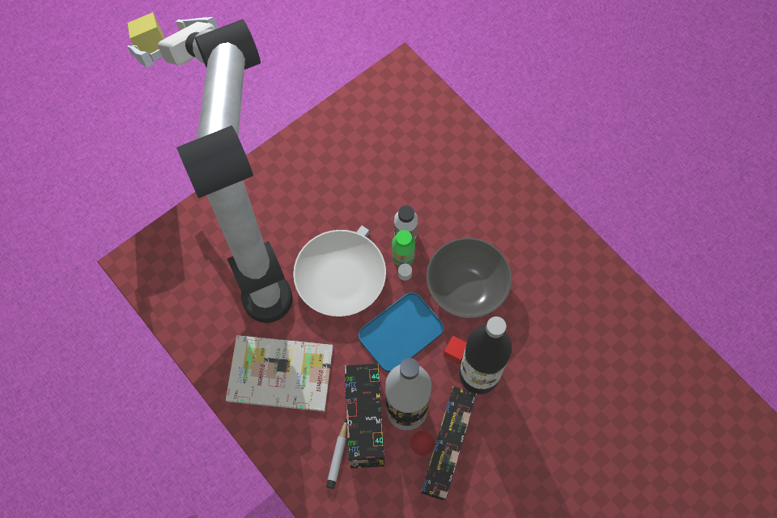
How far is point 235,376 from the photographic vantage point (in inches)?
67.24

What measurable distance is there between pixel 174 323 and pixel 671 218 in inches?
57.59

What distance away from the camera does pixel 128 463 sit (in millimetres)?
2325

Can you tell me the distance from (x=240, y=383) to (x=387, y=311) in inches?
12.04

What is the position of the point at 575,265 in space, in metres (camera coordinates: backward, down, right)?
(-1.798, 0.012, 0.364)

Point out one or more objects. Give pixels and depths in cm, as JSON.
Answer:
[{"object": "ball", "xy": [422, 443], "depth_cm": 162.9}, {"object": "box", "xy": [363, 416], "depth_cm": 159.3}]

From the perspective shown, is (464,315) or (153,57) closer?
(153,57)

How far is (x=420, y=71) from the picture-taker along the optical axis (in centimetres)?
196.2

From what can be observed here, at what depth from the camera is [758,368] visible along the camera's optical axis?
2.409m

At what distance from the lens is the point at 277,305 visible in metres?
1.733

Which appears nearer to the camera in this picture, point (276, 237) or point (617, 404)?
point (617, 404)

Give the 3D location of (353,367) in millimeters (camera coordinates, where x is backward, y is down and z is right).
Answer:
(-1624, 192, -62)

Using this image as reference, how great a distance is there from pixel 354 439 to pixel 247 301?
1.140 ft

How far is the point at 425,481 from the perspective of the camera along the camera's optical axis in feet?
5.289

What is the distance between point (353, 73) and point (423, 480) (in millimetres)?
1461

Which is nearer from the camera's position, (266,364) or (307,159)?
(266,364)

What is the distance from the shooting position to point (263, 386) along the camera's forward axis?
170.1cm

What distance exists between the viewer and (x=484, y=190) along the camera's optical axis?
1858 mm
